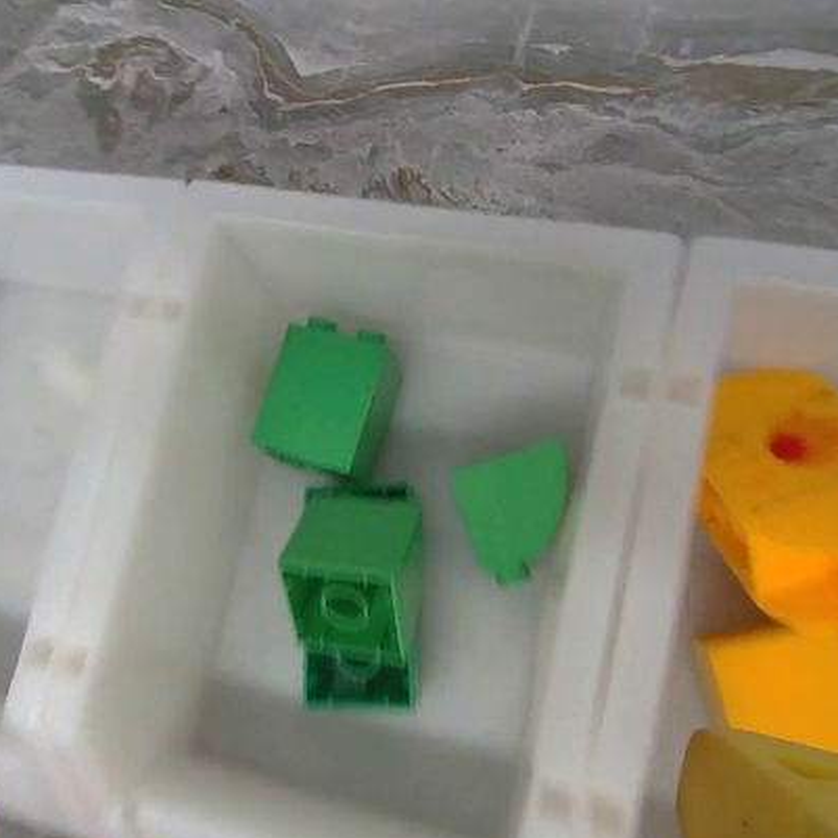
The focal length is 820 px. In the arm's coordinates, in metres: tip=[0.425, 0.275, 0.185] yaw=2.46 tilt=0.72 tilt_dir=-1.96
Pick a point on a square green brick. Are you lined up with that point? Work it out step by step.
Square green brick: at (324, 419)
Spot straight below the gripper: (463, 710)
Gap right in the picture ≈ -0.031 m
Gap up in the picture ≈ 0.082 m
Picture right, in the arm's axes = (cos(yaw), sin(yaw)) = (cos(2.46), sin(2.46)) = (-0.777, 0.630)
Picture up, in the arm's axes = (-sin(yaw), cos(yaw)) = (-0.630, -0.777)
Move = gap right × picture right + gap up × picture up = -0.031 × (-0.777, 0.630) + 0.082 × (-0.630, -0.777) = (-0.028, -0.083) m
New position = tip + move = (0.425, 0.275) + (-0.028, -0.083) = (0.397, 0.192) m
Length of the move = √((-0.028)² + (-0.083)²) = 0.088 m
Lined up (within 0.02 m)? 0.088 ≥ 0.02, so no
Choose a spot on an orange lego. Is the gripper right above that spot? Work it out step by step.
Orange lego: at (811, 502)
Spot straight below the gripper: (463, 710)
Gap right in the picture ≈ 0.087 m
Gap up in the picture ≈ 0.047 m
Picture right, in the arm's axes = (cos(yaw), sin(yaw)) = (cos(2.46), sin(2.46)) = (-0.777, 0.630)
Picture up, in the arm's axes = (-sin(yaw), cos(yaw)) = (-0.630, -0.777)
Move = gap right × picture right + gap up × picture up = 0.087 × (-0.777, 0.630) + 0.047 × (-0.630, -0.777) = (-0.097, 0.018) m
New position = tip + move = (0.425, 0.275) + (-0.097, 0.018) = (0.328, 0.293) m
Length of the move = √((-0.097)² + 0.018²) = 0.099 m
Lined up (within 0.02 m)? 0.099 ≥ 0.02, so no
